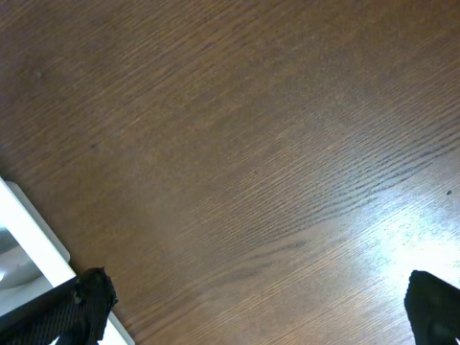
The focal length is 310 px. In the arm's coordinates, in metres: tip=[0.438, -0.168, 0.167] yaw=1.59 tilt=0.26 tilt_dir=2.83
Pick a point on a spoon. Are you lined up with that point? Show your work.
Spoon: pixel (4, 268)
Where the gripper would land: (239, 175)
Offset right in the image ≈ -0.190 m
Offset up in the image ≈ -0.070 m
Image right, in the arm's axes = (cos(yaw), sin(yaw)) = (cos(1.59), sin(1.59)) = (-0.019, 1.000)
Image up, in the arm's axes = (-sin(yaw), cos(yaw)) = (-1.000, -0.019)
Move = offset right × image right + offset up × image up = -0.190 × (-0.019, 1.000) + (-0.070) × (-1.000, -0.019) = (0.074, -0.189) m
Goal = tip + move = (0.438, -0.168) + (0.074, -0.189) = (0.512, -0.357) m
Distance to move = √(0.074² + (-0.189)²) = 0.203 m
Lined up (within 0.02 m)? 0.203 ≥ 0.02, so no
